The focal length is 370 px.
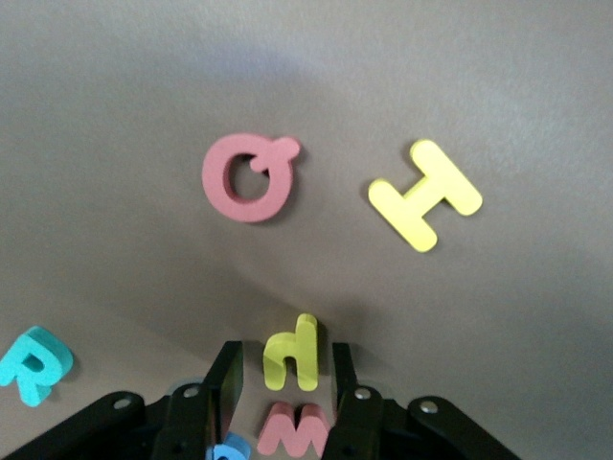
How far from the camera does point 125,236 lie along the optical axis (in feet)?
0.497

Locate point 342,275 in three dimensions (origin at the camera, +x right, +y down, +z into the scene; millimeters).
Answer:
(13, 17, 150)

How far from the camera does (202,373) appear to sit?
6.63 inches

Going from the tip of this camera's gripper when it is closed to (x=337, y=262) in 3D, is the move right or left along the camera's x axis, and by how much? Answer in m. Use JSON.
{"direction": "right", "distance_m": 0.022}

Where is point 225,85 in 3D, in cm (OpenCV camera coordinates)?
(-3.0, -5.3, 13.2)

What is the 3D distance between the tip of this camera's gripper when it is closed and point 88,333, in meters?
0.091

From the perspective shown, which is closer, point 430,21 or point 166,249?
point 430,21

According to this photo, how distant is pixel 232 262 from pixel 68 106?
0.278ft

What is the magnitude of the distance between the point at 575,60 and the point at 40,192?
0.663ft

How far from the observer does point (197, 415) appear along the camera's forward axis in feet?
0.334

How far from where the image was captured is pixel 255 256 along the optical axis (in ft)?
0.492

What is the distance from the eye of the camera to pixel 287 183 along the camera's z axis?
5.24 inches

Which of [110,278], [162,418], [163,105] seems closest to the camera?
[162,418]

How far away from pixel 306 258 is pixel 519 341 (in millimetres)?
94

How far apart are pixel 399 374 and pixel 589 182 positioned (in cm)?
10.4

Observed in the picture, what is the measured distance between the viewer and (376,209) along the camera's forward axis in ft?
0.462

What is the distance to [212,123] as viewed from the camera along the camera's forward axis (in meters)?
0.136

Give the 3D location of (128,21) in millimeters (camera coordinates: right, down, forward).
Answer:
(-63, -74, 128)

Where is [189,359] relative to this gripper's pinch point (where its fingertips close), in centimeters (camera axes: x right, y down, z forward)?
(-4.4, -0.6, 0.3)

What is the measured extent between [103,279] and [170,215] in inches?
1.71

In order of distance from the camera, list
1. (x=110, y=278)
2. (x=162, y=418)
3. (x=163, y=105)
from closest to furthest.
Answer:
(x=162, y=418) < (x=163, y=105) < (x=110, y=278)

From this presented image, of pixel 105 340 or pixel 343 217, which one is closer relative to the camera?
pixel 343 217

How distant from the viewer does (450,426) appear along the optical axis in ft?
0.326

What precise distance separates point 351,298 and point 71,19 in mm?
145

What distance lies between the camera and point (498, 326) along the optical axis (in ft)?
0.495

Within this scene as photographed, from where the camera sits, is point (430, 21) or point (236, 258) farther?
point (236, 258)

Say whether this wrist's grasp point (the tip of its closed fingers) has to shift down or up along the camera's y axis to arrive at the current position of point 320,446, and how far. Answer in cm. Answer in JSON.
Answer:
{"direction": "down", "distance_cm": 3.4}
